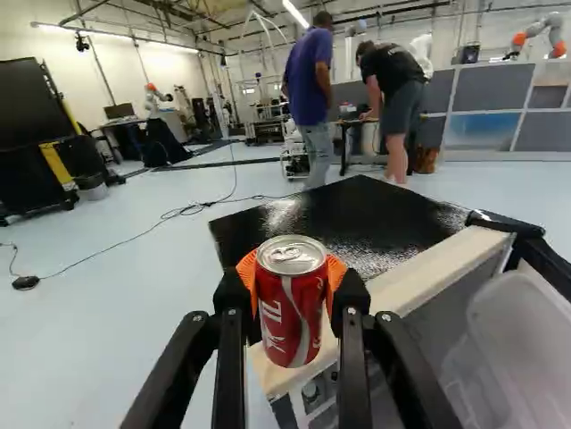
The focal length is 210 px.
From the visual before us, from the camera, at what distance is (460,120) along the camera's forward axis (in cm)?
289.6

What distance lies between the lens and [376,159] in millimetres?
3450

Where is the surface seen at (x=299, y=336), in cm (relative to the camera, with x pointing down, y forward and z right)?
(9.3, 17.5, 0.4)

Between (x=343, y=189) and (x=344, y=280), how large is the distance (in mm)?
463

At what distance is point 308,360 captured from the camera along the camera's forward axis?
19.0 cm

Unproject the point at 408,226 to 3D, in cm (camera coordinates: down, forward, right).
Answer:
(0.6, 39.8, 21.2)

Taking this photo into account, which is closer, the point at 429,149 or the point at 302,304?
the point at 302,304

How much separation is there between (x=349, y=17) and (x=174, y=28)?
531.7 cm

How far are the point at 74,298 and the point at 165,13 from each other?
832.1 centimetres

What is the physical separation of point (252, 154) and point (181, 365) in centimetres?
528.3

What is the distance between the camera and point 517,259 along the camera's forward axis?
13.49 inches

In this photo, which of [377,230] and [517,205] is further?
[517,205]

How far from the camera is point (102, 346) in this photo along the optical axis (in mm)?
1106

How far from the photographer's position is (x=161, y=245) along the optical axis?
1.95 meters

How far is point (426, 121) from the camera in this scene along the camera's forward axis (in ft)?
9.80

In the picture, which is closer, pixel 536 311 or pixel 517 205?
pixel 536 311

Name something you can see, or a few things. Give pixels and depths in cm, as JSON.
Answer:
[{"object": "red drink can", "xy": [291, 309], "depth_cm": 16.2}, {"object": "person", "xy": [309, 85], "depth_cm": 184.9}]

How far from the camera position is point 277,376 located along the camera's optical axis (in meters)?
0.20
